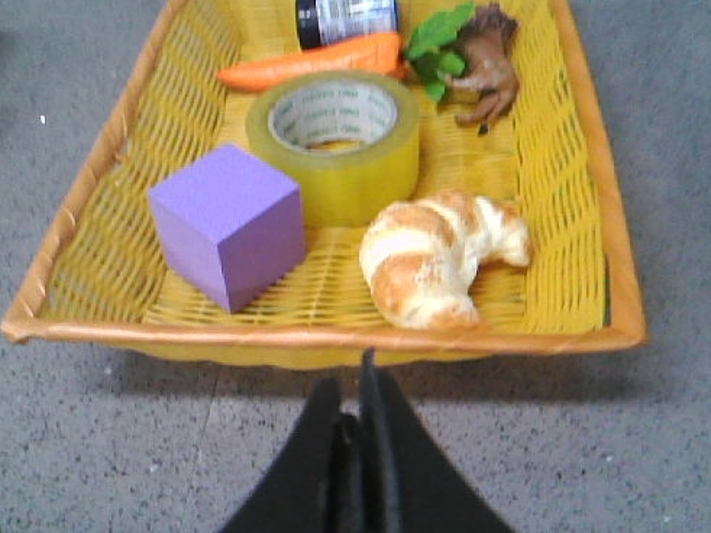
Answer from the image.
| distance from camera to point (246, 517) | 0.076 meters |
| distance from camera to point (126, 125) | 0.448 meters |
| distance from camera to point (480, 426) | 0.361 meters |
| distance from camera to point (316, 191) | 0.416 meters |
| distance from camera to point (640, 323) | 0.315 meters |
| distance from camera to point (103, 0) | 0.675 meters |
